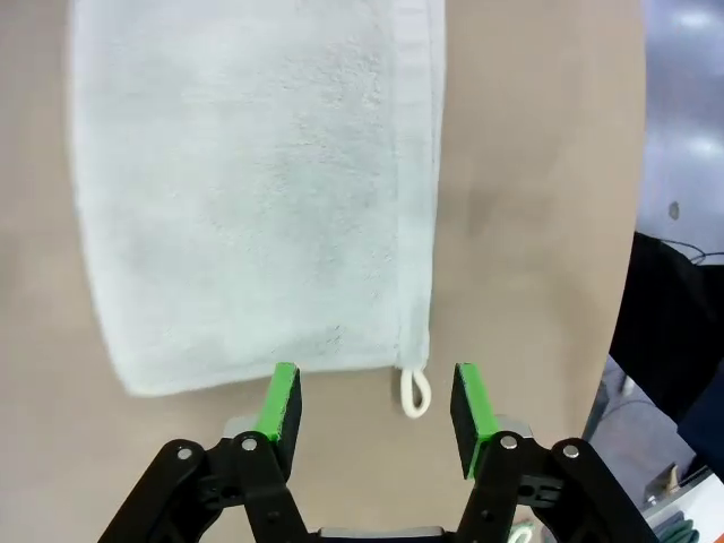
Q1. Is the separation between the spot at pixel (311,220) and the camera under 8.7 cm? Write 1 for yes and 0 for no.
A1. 0

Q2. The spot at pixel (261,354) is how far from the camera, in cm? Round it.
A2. 21 cm

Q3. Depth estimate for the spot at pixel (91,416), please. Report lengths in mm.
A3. 201 mm

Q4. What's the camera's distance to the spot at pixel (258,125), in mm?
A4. 171 mm

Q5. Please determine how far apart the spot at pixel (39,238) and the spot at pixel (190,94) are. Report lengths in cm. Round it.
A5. 11 cm

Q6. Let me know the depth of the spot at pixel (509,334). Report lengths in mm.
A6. 238 mm

